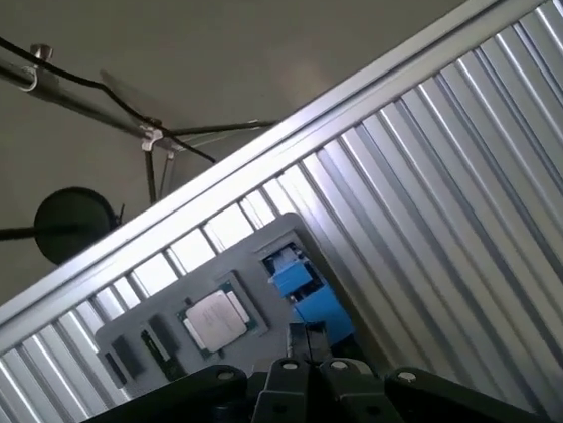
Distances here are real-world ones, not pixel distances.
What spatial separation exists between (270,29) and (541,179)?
38.65 inches

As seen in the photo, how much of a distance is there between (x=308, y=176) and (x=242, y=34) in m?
0.949

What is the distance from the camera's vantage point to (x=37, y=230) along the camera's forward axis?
40.87 inches

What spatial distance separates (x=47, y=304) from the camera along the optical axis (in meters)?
0.336

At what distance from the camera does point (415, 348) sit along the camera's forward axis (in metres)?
0.341

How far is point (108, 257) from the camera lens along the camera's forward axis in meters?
0.338

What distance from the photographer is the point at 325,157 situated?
344mm

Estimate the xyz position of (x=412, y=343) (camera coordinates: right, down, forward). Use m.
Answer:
(0.112, 0.113, 0.341)

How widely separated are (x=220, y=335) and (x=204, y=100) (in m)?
0.936

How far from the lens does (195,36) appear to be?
45.31 inches

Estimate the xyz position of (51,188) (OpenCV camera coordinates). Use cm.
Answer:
(-66.3, -6.6, 112.6)

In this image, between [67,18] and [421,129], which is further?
[67,18]

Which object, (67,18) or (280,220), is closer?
(280,220)

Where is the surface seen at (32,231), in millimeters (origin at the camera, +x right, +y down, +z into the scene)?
(-643, 50, 1003)

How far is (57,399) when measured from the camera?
1.103 ft

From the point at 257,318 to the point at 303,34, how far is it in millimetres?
1023

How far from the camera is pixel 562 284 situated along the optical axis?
343mm

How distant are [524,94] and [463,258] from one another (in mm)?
151

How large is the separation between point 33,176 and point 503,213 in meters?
1.203

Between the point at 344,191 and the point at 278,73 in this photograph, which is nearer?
the point at 344,191

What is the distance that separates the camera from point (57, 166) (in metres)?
1.129
